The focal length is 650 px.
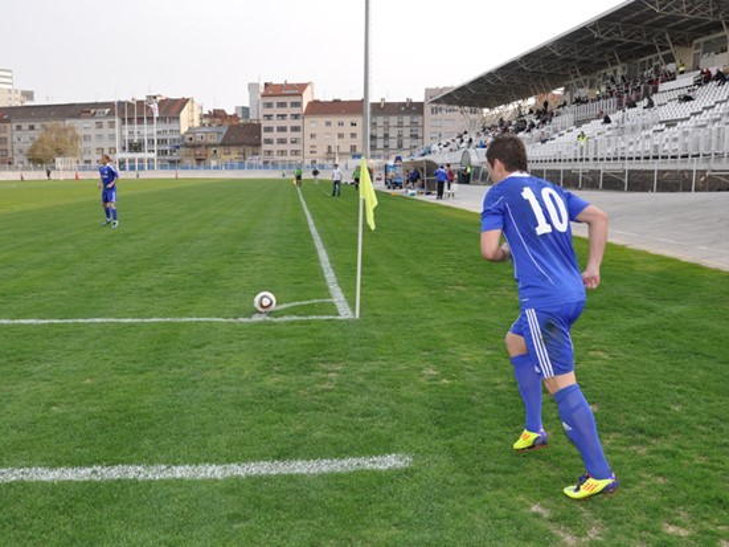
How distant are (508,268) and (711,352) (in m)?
5.34

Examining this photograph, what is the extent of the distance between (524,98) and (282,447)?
78.6m

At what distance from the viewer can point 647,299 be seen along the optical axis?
851 centimetres

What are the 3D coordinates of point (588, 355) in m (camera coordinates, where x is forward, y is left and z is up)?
(5.99, -2.08, -0.76)

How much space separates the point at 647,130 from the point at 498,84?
1612 inches

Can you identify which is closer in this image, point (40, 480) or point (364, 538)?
point (364, 538)

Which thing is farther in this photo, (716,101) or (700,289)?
(716,101)

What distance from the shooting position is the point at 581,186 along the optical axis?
3457cm

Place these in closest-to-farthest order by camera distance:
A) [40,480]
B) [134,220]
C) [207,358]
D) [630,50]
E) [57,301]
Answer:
[40,480], [207,358], [57,301], [134,220], [630,50]

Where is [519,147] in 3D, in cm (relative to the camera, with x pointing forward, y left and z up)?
(353, -85, 69)

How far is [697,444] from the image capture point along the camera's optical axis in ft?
13.2

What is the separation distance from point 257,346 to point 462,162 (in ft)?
140

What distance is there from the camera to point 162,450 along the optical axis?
3991 millimetres

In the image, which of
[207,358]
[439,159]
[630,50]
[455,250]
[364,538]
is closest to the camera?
[364,538]

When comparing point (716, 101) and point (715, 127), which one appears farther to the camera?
point (716, 101)

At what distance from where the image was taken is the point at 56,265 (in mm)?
11368

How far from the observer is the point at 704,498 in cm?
335

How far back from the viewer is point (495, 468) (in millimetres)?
3740

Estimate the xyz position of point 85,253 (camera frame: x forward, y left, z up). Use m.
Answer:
(12.86, 5.49, 0.39)

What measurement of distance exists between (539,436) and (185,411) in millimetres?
2446

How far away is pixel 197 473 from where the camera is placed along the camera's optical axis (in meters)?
3.70

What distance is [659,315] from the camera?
7.57 meters

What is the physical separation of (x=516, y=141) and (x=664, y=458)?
2.09 metres
